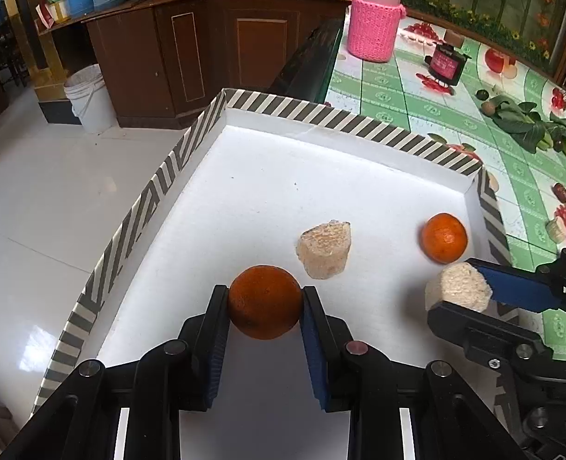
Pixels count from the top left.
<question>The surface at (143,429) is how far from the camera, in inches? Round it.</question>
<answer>2</answer>
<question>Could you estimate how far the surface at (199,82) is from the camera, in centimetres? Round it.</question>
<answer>127</answer>
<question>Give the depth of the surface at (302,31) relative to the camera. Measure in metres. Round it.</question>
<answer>1.02</answer>
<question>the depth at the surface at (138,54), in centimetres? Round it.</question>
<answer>103</answer>
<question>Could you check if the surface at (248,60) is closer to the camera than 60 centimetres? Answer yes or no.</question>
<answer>no</answer>
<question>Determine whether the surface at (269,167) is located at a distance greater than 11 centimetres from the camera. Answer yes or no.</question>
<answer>yes</answer>
